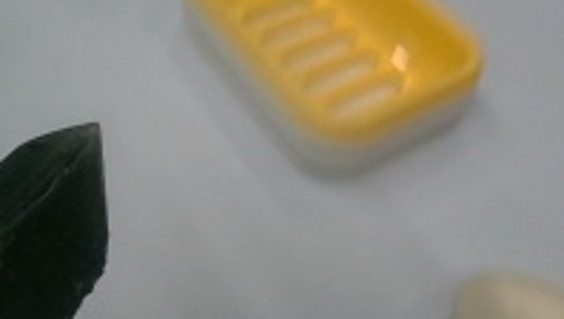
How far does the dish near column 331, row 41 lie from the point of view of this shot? Close to 30.1 cm.
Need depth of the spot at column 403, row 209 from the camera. Estimated at 25.8 cm.
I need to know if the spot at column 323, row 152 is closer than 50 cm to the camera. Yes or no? yes
